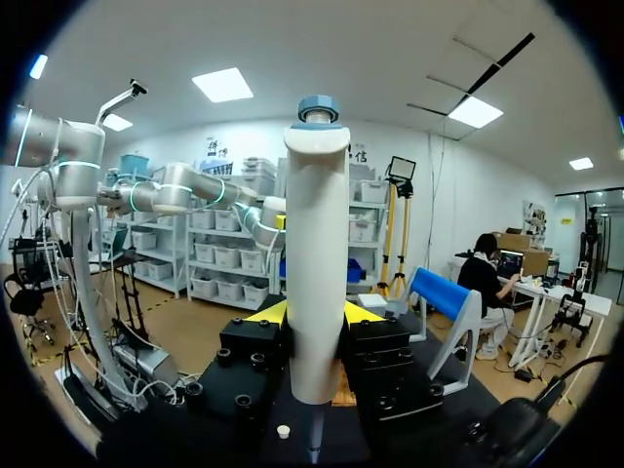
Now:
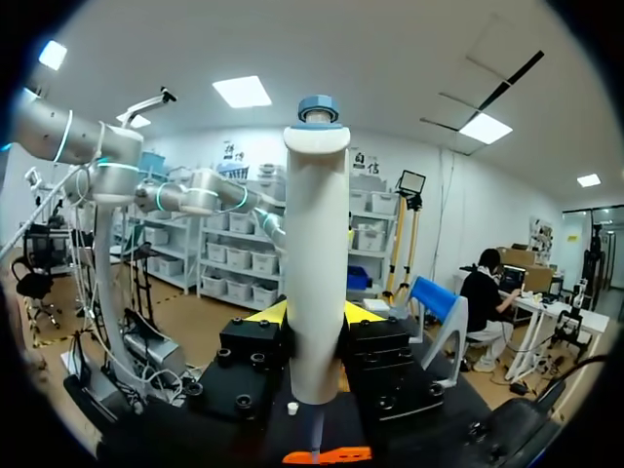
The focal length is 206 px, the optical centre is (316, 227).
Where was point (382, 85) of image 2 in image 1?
[367, 70]
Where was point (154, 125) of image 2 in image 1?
[136, 126]
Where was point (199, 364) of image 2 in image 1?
[193, 371]
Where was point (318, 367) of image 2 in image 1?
moved
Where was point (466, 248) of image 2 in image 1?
[459, 234]
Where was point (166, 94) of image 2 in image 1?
[135, 86]
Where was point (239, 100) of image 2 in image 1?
[219, 94]
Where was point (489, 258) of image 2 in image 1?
[486, 244]
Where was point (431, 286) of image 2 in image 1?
[432, 277]
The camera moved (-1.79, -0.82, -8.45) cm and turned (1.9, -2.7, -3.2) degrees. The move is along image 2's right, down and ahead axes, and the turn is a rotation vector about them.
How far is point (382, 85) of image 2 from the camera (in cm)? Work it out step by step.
Match in image 1: (367, 70)
Lens distortion: too large to triangulate
Depth by eye ≈ 164.2 cm
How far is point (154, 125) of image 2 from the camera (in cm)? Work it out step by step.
Match in image 1: (136, 126)
Lens distortion: too large to triangulate
Depth by eye ≈ 259.3 cm
